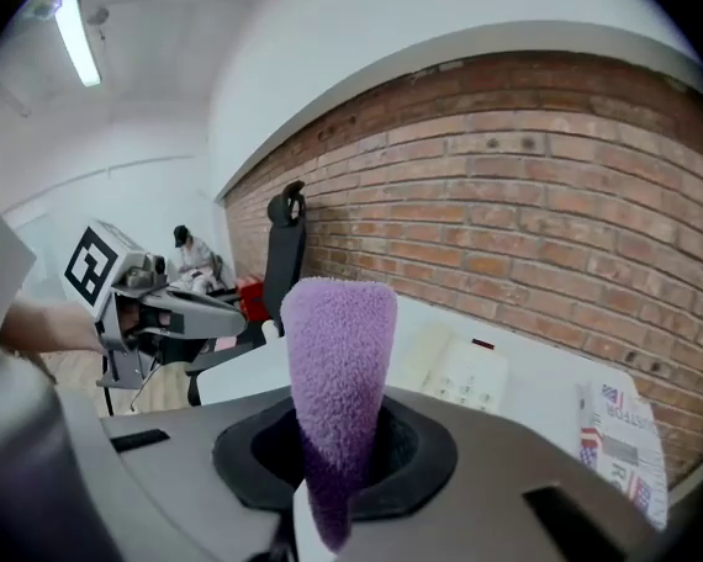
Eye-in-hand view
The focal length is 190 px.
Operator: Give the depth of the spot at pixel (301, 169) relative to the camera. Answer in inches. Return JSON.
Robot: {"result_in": 33.3}
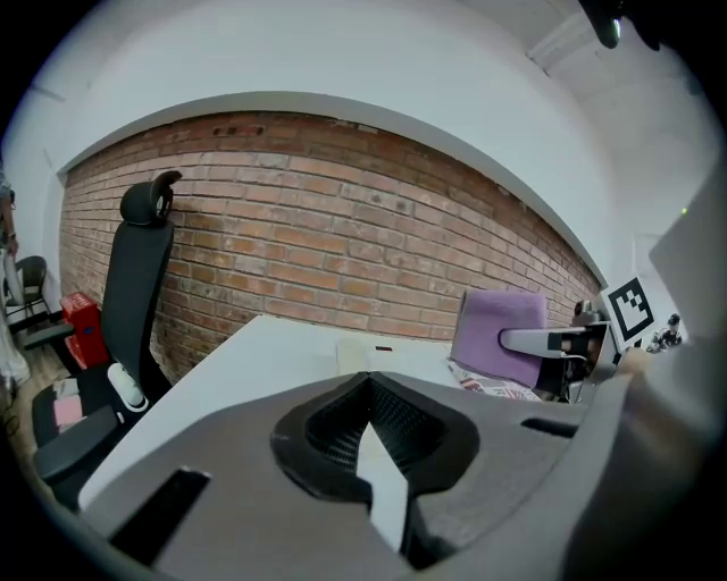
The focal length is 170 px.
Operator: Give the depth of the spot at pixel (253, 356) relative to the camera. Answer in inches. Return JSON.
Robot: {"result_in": 12.7}
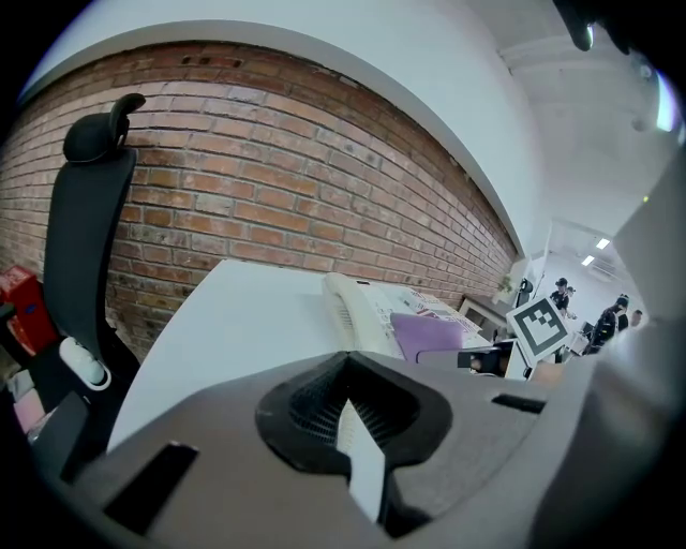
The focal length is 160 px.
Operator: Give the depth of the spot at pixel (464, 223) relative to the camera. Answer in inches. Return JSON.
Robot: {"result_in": 33.1}
